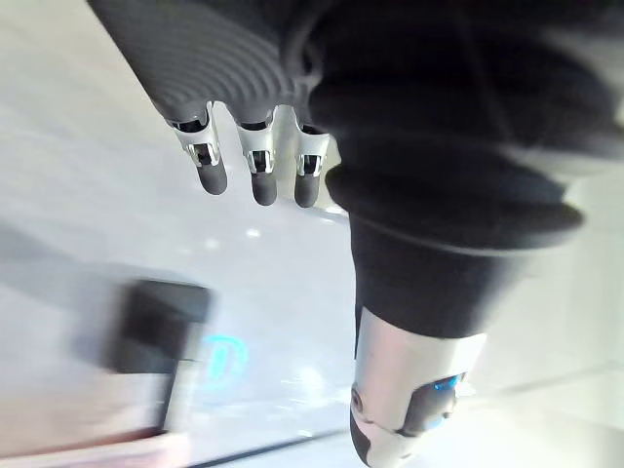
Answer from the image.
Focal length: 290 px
1. Which one is farther, camera-wise: point [579, 220] or point [396, 393]?
point [396, 393]
2. What depth does the camera see point [176, 306] at? (in centimetres) Round it.
16
3. Estimate the camera's range to point [392, 337]. (in centimetres) Round it.
8
